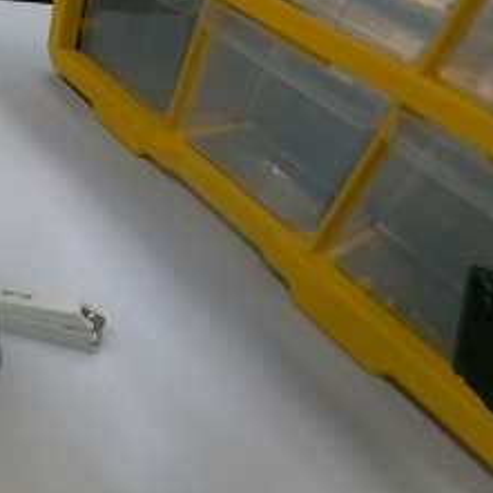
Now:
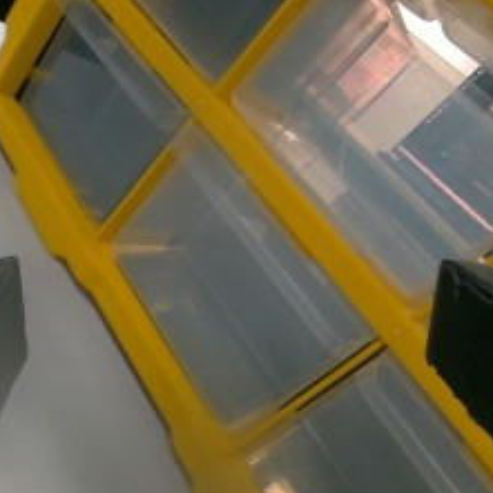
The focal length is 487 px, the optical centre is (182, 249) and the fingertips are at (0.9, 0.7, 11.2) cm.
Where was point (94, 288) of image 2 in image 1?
[176, 167]
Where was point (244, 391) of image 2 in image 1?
[309, 201]
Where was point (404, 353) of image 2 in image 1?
[417, 103]
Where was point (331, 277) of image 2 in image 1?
[348, 72]
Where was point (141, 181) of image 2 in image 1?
[186, 66]
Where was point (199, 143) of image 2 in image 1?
[221, 14]
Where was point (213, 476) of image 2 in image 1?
[303, 271]
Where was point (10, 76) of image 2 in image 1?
[67, 32]
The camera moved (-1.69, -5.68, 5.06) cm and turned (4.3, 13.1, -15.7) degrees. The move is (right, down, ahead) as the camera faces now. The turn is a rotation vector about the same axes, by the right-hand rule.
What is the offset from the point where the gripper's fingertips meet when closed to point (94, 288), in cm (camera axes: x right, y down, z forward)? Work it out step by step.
Match in image 1: (176, 167)
Lens distortion: small
Without the rotation = (176, 167) rotated by (-4.3, -13.1, 15.7) degrees = (82, 188)
Parallax in y = 188 - 288 = -100 px
Pixels from centre = 188 - 249 = -61 px
Depth = (focal length * move down - pixels from centre * move ahead) / parallax = (487 * (-5.68) - (-61) * 5.06) / (-100) = (-2766.16 - (-308.66)) / (-100) = -2457.5 / (-100) = 24.6 cm
Right of the camera = (x - centre x) * depth / focal length = (94 - 182) * 24.6 / 487 = -4.4 cm
Down from the camera = (y - centre y) * depth / focal length = (288 - 249) * 24.6 / 487 = 2.0 cm
From the fingertips = (right, down, depth) - fingertips = (-4.4, 2.0, 24.6) - (0.9, 0.7, 11.2) = (-5.3, 1.3, 13.4) cm
Between the fingers? no
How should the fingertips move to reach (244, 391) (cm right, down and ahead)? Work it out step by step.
Match in image 1: (309, 201)
Lens distortion: small
Without the rotation = (309, 201) rotated by (-4.3, -13.1, 15.7) degrees = (199, 258)
Parallax in y = 258 - 391 = -133 px
Pixels from centre = 258 - 249 = 9 px
Depth = (focal length * move down - pixels from centre * move ahead) / parallax = (487 * (-5.68) - 9 * 5.06) / (-133) = (-2766.16 - 45.54) / (-133) = -2811.7 / (-133) = 21.1 cm
Right of the camera = (x - centre x) * depth / focal length = (244 - 182) * 21.1 / 487 = 2.7 cm
Down from the camera = (y - centre y) * depth / focal length = (391 - 249) * 21.1 / 487 = 6.2 cm
From the fingertips = (right, down, depth) - fingertips = (2.7, 6.2, 21.1) - (0.9, 0.7, 11.2) = (1.8, 5.5, 9.9) cm
Between the fingers? no
